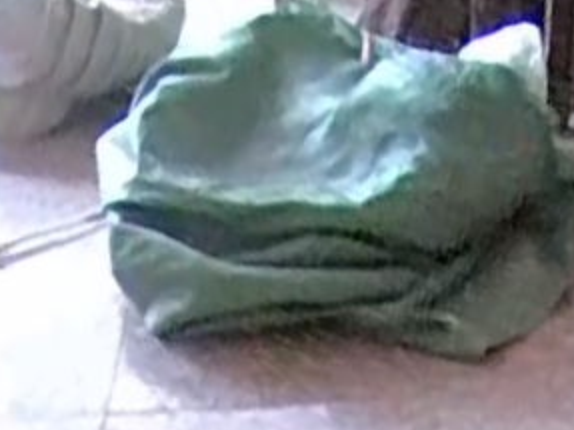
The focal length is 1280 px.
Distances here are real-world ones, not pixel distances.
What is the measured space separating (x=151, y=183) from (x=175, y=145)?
8.6cm

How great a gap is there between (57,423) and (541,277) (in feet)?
1.95

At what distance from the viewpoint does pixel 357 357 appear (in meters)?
1.47

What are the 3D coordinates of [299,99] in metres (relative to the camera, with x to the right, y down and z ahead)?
(0.016, -0.155, 1.712)

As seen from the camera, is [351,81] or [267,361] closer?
[267,361]

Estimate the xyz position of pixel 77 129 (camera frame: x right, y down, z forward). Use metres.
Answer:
(-0.343, -0.141, 2.112)

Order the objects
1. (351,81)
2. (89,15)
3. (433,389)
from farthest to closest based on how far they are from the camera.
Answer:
1. (89,15)
2. (351,81)
3. (433,389)

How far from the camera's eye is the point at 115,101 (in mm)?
2051

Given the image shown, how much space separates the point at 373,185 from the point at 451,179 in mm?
99

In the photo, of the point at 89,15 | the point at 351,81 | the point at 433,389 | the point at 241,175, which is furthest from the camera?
the point at 89,15

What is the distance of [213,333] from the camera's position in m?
1.52

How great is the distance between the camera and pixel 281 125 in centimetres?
166.2

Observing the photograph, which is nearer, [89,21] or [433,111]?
[433,111]

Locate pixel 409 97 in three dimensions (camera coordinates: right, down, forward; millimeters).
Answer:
(162, -157, 1693)

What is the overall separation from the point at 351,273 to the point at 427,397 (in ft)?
0.59

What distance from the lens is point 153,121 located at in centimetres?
167.9

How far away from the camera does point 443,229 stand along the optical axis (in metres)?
1.55

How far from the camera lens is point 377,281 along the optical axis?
150.0 cm

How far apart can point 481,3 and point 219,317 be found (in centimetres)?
104.7

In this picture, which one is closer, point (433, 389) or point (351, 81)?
point (433, 389)

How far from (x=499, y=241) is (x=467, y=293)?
0.287 feet

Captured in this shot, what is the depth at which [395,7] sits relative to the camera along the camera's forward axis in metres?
2.47

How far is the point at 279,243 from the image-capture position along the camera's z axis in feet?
4.95
